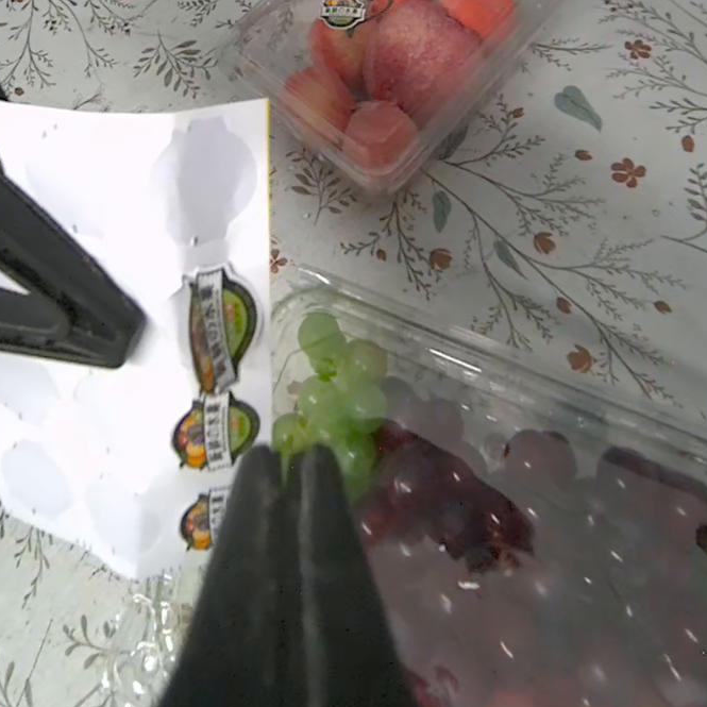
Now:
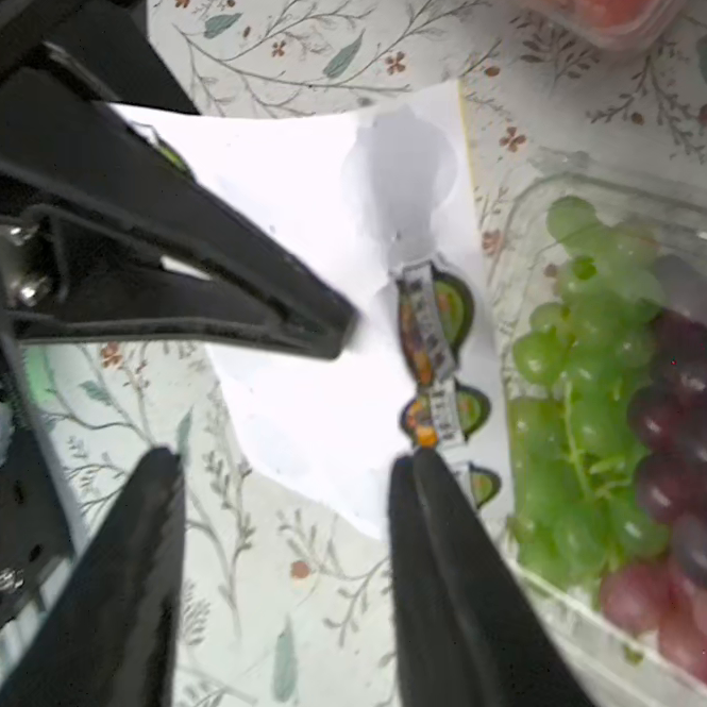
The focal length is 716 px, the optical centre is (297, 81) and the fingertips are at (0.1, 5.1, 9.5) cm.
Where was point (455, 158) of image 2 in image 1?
[255, 174]
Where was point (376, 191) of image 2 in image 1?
[181, 195]
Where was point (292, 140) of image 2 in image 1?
[108, 135]
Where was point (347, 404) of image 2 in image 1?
[119, 425]
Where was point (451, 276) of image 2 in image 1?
[240, 287]
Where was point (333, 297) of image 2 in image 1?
[125, 301]
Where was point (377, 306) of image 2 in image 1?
[168, 311]
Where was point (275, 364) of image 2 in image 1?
[53, 377]
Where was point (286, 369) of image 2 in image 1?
[62, 386]
